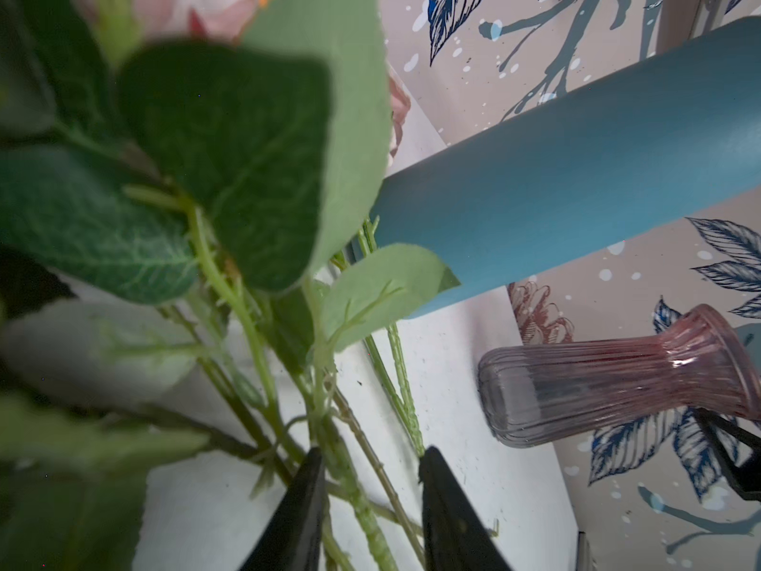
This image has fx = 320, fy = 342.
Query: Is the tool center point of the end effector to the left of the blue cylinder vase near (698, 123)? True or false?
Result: True
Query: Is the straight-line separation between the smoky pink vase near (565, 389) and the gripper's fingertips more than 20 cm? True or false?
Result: True
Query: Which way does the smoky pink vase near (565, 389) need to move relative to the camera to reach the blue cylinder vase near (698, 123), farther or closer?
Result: Closer
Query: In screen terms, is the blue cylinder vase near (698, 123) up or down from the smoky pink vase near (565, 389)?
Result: Up
